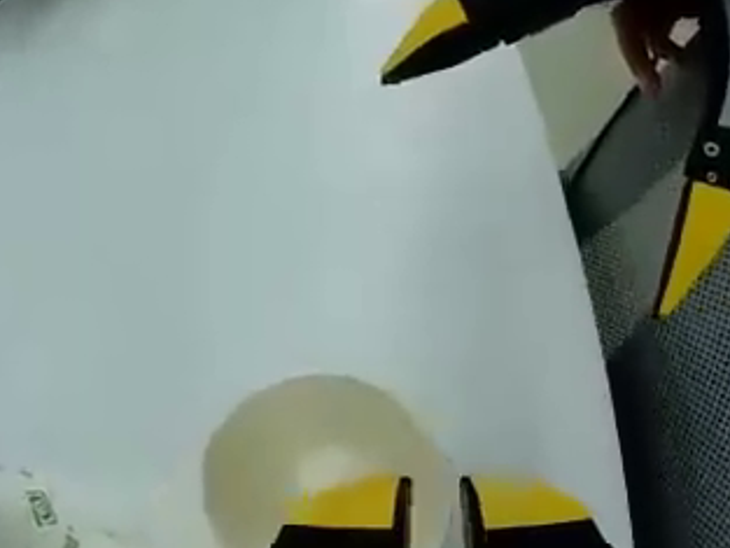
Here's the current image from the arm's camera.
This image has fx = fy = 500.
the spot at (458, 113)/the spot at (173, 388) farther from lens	The spot at (458, 113)
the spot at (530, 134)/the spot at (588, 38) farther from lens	The spot at (588, 38)
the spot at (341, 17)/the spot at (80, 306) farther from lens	The spot at (341, 17)
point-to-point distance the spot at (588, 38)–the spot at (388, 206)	1952 millimetres
